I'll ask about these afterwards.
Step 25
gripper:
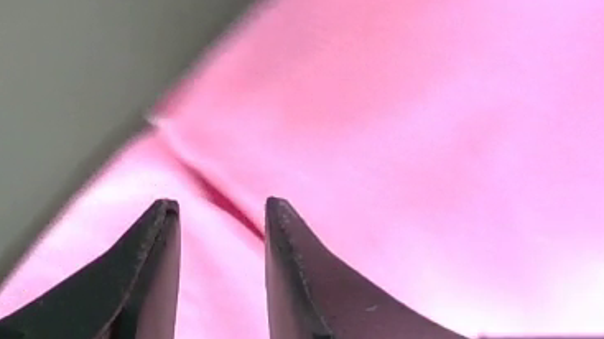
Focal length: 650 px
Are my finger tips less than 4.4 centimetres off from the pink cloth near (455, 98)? No
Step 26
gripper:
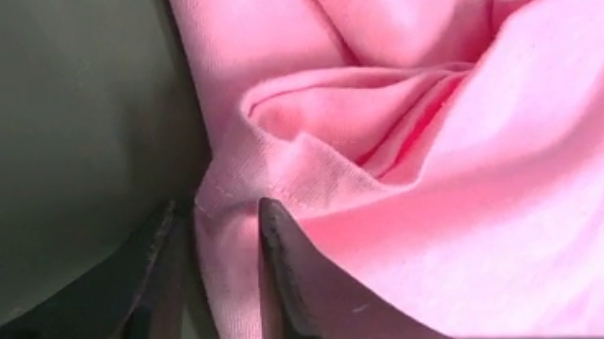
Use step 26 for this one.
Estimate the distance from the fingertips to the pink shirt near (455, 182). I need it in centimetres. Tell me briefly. Distance is 8.0 centimetres.
